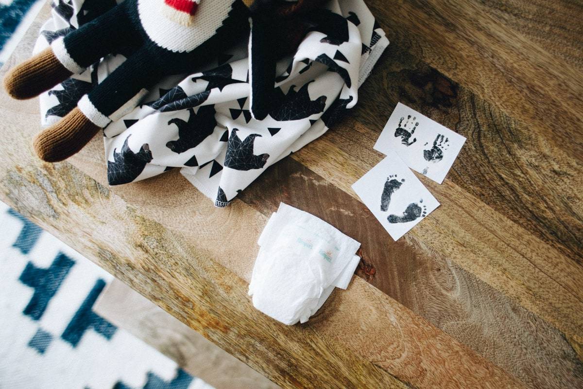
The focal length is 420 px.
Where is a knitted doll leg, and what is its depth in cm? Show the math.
Position in the image: (100, 107)
Endpoints: (41, 157), (161, 49)
Size in pixels = √((161 − 41)² + (157 − 49)²) = 161 px
Physical size ≈ 24.7 cm
Depth = focal length × physical size / size in pixels = 420 × 24.7 / 161 = 64.4 cm
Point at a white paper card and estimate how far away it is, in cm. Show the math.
Position in the image: (420, 142)
Endpoints: (387, 123), (454, 160)
Size in pixels = √((454 − 387)² + (160 − 123)²) = 77 px
Physical size ≈ 13.4 cm
Depth = focal length × physical size / size in pixels = 420 × 13.4 / 77 = 73.1 cm
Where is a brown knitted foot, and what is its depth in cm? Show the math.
Position in the image: (35, 76)
Endpoints: (5, 88), (61, 63)
Size in pixels = √((61 − 5)² + (88 − 63)²) = 61 px
Physical size ≈ 9.3 cm
Depth = focal length × physical size / size in pixels = 420 × 9.3 / 61 = 64.0 cm
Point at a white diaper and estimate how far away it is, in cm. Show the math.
Position in the image: (299, 265)
Endpoints: (270, 315), (324, 221)
Size in pixels = √((324 − 270)² + (315 − 221)²) = 108 px
Physical size ≈ 18.0 cm
Depth = focal length × physical size / size in pixels = 420 × 18.0 / 108 = 70.0 cm
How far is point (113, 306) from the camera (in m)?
0.761
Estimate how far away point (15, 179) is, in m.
0.718
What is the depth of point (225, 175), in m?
0.689
